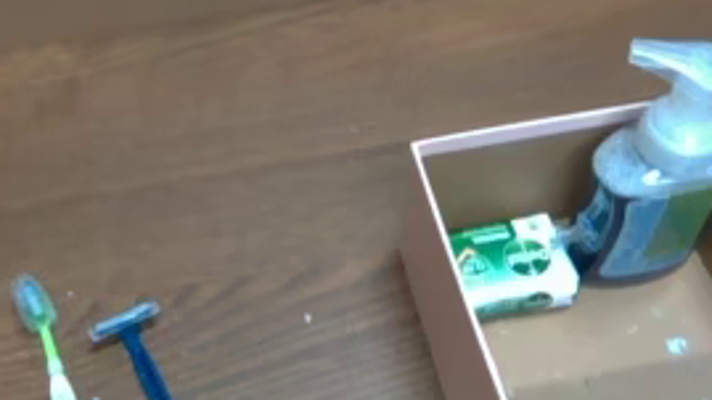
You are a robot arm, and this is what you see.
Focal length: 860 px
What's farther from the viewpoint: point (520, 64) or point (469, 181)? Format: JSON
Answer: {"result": "point (520, 64)"}
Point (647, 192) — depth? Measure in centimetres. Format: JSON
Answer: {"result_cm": 47.2}
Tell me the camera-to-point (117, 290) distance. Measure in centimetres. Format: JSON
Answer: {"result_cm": 54.1}
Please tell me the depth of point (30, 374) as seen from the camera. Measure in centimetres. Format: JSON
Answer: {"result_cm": 50.2}
